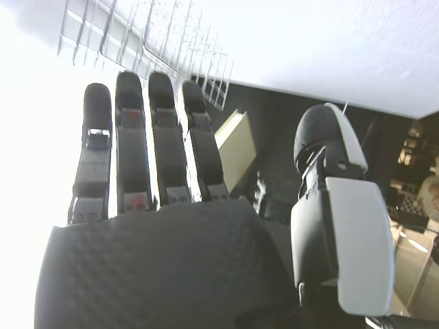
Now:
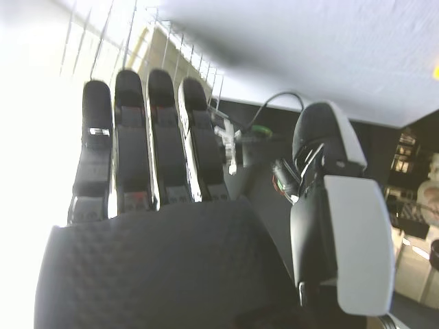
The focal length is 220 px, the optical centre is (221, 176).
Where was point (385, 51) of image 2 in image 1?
[420, 28]
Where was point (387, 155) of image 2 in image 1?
[394, 147]
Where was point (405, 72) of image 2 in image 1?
out of view
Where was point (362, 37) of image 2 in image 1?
[397, 11]
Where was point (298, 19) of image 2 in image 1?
out of view
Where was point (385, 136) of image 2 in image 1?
[393, 127]
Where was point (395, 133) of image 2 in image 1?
[403, 124]
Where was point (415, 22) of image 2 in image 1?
out of view
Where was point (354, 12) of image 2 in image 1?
out of view
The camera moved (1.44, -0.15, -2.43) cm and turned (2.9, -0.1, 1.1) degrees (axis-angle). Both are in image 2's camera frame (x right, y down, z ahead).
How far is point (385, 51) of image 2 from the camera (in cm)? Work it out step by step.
In image 1: (420, 28)
Lens distortion: too large to triangulate
Depth by eye ≈ 24.9 cm
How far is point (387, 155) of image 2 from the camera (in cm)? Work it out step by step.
In image 1: (394, 147)
Lens distortion: too large to triangulate
Depth by eye ≈ 104.5 cm
